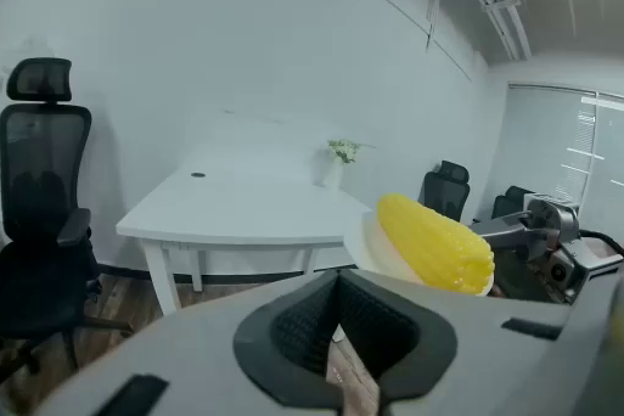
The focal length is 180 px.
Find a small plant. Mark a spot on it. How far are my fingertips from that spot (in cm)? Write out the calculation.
Where the fingertips would meet: pixel (347, 266), depth: about 11.0 cm
Small plant: pixel (347, 149), depth: about 103.6 cm
Forward = object depth - fingertip depth = 103.6 - 11.0 = 92.6 cm
Right of the fingertips: about 6.5 cm
Down from the fingertips: about -24.4 cm
Distance = sqrt(forward^2 + right^2 + down^2) = sqrt(92.6^2 + 6.5^2 + (-24.4)^2) = 96.0 cm
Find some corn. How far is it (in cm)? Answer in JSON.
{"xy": [462, 263], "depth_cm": 10.3}
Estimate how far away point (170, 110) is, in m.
0.696
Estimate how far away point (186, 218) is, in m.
0.418
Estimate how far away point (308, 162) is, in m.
1.126
